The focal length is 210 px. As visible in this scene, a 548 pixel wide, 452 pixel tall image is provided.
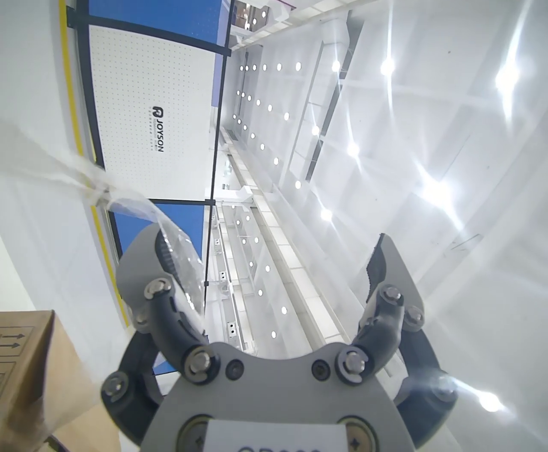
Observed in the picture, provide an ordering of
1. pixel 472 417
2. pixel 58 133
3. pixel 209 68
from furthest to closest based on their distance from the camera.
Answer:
pixel 472 417
pixel 209 68
pixel 58 133

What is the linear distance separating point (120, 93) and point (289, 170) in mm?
10144

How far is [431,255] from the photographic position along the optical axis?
19.863ft

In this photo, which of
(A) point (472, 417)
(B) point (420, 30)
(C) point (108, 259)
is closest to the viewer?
(C) point (108, 259)

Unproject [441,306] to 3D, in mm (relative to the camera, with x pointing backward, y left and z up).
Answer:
(-5777, -4740, -2393)

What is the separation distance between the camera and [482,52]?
4.535m

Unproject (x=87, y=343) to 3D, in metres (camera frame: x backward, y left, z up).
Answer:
(-1.756, 1.778, -1.089)

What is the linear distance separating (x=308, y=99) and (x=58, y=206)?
36.001ft

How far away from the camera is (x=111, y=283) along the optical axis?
237.7 cm

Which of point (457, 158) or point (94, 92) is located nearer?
point (94, 92)

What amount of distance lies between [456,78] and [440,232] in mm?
4351

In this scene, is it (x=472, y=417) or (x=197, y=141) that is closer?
(x=197, y=141)

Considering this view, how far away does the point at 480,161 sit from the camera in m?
5.020

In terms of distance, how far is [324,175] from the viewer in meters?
9.471

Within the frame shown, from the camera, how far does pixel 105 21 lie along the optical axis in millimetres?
1278

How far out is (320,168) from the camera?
31.798ft

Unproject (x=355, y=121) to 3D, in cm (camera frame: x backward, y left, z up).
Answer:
(-802.8, -299.3, 413.8)

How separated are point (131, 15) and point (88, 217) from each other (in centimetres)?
166.1

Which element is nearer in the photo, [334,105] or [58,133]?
[58,133]

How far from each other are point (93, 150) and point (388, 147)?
780.6cm

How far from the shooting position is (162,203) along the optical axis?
2.237m

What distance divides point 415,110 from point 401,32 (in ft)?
9.165

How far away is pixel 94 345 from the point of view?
188.7 cm
